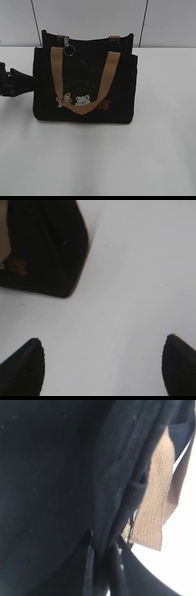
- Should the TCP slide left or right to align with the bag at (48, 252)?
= left
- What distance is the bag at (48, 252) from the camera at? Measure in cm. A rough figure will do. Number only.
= 37
